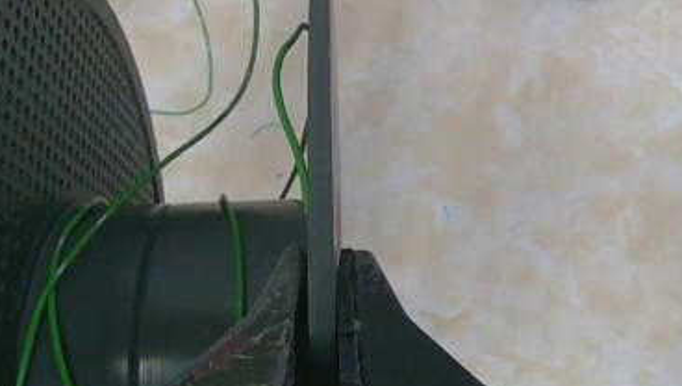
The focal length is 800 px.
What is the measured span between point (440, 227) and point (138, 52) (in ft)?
0.650

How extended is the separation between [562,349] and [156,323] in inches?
11.23

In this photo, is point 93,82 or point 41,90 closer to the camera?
point 41,90

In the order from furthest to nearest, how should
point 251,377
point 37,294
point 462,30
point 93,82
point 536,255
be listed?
1. point 462,30
2. point 536,255
3. point 93,82
4. point 37,294
5. point 251,377

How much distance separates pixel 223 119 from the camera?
0.445 metres

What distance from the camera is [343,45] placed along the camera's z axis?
1.468 ft

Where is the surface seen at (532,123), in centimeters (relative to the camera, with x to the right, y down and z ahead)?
(10.3, -3.8, 42.8)

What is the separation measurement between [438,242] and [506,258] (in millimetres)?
36

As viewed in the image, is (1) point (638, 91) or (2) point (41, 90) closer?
(2) point (41, 90)

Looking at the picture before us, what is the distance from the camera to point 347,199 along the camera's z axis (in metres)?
0.429

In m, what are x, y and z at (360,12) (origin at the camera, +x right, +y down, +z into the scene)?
(0.011, -0.103, 0.451)

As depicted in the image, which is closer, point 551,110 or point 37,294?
point 37,294

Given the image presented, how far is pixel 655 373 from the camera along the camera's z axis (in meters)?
0.397

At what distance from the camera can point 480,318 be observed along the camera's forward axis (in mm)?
410

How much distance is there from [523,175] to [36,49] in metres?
0.302

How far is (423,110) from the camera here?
17.15 inches

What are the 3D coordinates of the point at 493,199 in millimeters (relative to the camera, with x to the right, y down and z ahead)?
(81, 3, 422)

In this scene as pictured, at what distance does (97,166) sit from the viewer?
0.198 m

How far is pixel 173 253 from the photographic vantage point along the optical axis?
0.174 meters

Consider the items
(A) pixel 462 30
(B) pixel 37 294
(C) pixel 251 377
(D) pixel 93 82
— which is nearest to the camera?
(C) pixel 251 377

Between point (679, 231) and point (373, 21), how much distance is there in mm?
198

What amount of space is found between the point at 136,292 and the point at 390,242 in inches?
10.39

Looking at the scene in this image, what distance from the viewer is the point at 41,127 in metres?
0.171
